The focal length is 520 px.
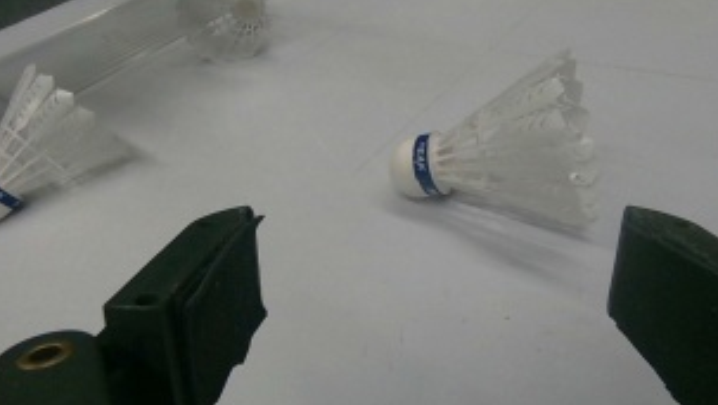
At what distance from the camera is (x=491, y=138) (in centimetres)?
17.7

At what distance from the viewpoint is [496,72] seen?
28.9 centimetres

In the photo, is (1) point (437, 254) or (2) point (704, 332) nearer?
(2) point (704, 332)

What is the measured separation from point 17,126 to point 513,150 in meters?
0.24

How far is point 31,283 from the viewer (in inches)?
9.15

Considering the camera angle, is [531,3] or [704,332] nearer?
[704,332]

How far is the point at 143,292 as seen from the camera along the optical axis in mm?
69

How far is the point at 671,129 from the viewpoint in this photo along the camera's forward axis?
0.722 feet

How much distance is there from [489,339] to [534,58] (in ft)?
0.63

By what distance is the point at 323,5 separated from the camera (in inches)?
16.75

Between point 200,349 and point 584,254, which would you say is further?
point 584,254

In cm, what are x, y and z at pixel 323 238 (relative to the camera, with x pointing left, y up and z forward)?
(1.4, -1.5, 21.4)

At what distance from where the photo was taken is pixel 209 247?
8.2cm

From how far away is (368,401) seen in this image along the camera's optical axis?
0.15m

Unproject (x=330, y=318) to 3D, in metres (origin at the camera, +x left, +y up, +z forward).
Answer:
(0.010, -0.041, 0.181)

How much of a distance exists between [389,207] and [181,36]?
11.68 inches

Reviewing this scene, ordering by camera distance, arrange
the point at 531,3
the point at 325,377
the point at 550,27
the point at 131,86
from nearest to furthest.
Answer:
the point at 325,377 → the point at 550,27 → the point at 531,3 → the point at 131,86

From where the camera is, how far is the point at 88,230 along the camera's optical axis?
0.832ft

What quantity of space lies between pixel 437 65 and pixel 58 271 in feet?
0.74

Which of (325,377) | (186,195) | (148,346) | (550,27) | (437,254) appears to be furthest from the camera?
(550,27)

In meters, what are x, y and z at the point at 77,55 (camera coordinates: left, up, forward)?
(0.226, 0.118, 0.436)

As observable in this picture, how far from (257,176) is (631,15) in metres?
0.24

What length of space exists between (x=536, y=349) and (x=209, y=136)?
218mm
